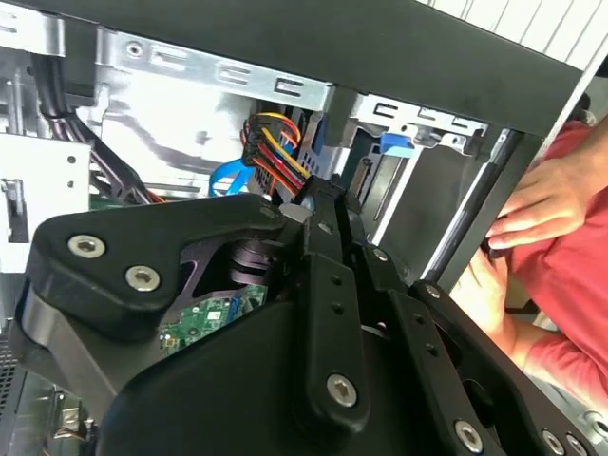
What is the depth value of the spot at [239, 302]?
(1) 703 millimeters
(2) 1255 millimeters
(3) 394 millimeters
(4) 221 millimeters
3
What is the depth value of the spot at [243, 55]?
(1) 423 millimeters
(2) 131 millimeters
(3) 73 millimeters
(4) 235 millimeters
2
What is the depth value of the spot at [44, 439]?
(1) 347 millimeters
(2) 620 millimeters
1
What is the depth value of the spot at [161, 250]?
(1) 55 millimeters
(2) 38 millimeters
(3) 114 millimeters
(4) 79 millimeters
4
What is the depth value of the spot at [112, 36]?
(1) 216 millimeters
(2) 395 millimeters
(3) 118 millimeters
3
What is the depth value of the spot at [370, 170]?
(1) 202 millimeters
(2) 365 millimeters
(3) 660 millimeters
1
